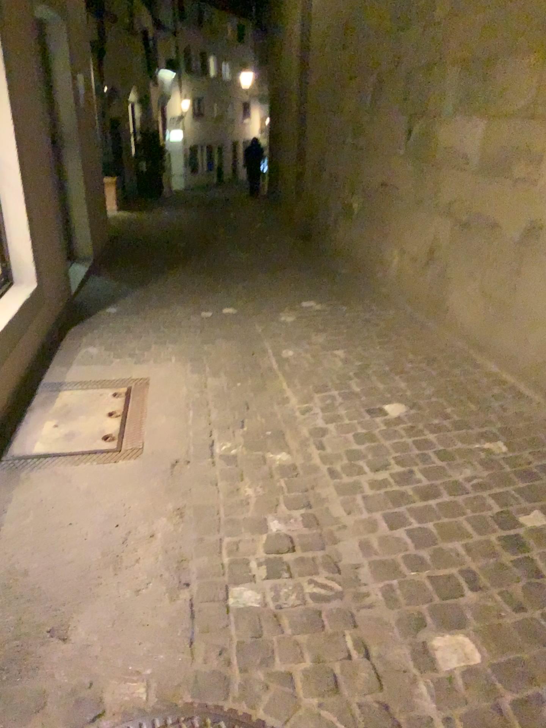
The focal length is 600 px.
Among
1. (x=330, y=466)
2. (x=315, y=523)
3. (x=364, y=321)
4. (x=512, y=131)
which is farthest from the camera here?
(x=364, y=321)

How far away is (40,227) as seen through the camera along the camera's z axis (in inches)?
142

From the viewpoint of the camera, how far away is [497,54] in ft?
10.8

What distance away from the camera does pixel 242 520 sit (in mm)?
2133

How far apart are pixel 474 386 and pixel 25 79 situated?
9.62ft

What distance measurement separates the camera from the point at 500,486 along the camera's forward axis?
2.27 meters

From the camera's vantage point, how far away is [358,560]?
6.38ft

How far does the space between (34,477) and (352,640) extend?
1.38m

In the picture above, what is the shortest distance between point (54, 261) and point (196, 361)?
120 centimetres

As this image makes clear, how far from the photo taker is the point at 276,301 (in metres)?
4.62

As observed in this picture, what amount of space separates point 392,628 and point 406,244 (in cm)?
338

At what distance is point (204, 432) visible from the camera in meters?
2.72

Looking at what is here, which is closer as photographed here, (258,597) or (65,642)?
(65,642)

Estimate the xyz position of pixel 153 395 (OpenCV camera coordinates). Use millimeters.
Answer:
(-601, 199, 3057)

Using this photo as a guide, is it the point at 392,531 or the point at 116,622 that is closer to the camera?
the point at 116,622

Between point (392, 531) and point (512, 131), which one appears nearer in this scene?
point (392, 531)

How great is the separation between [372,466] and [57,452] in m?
1.31

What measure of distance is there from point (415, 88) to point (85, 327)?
9.60ft

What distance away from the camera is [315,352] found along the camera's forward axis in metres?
3.66

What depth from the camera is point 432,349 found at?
360 centimetres

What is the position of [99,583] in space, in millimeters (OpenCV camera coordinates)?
(-524, 690, 1829)

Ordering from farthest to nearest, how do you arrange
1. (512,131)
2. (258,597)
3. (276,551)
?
(512,131)
(276,551)
(258,597)

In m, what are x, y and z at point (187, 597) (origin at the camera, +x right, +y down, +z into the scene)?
(-0.25, 0.71, 1.78)
